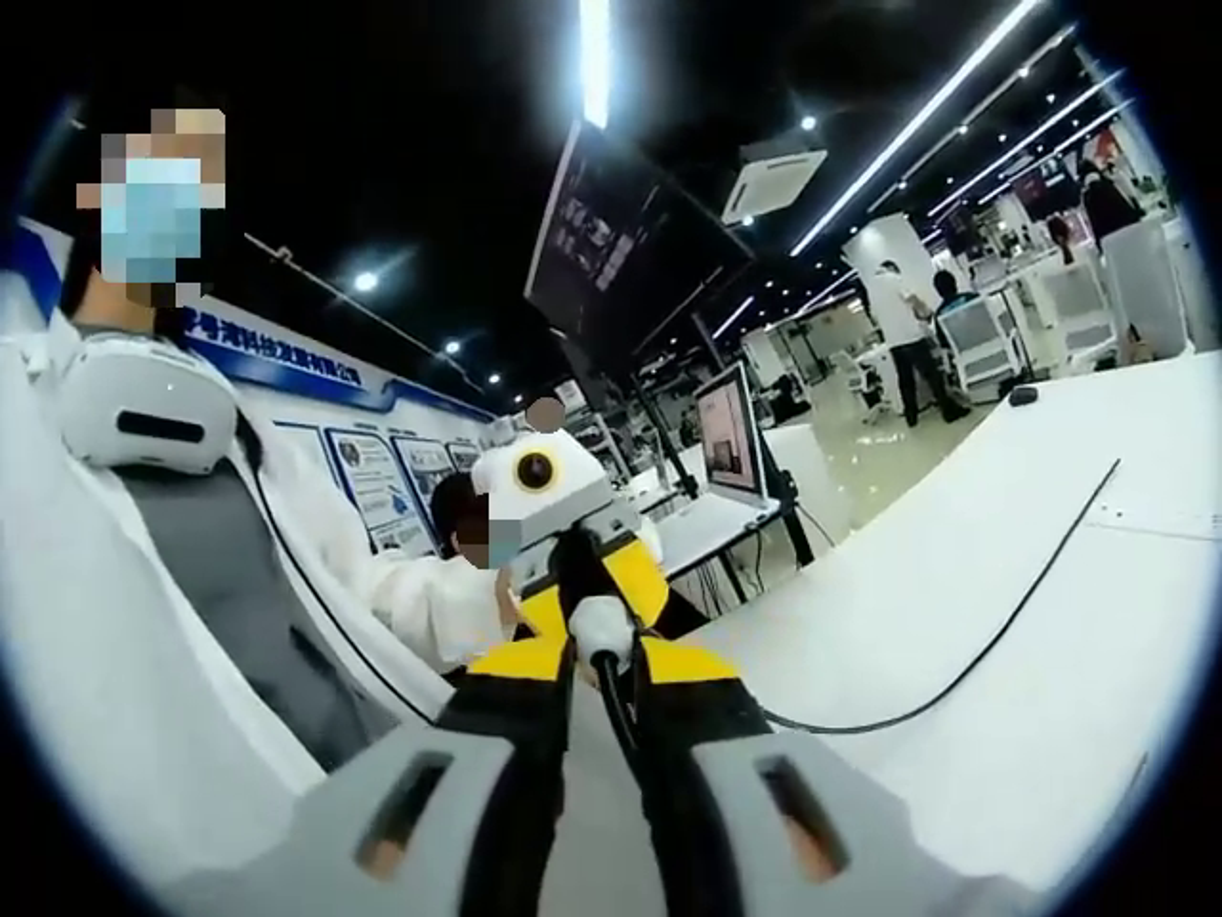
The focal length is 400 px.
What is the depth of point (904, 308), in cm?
254.5
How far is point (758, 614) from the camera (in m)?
0.603
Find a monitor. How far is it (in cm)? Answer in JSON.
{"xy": [722, 400], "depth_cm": 75.1}
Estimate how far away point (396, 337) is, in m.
2.995
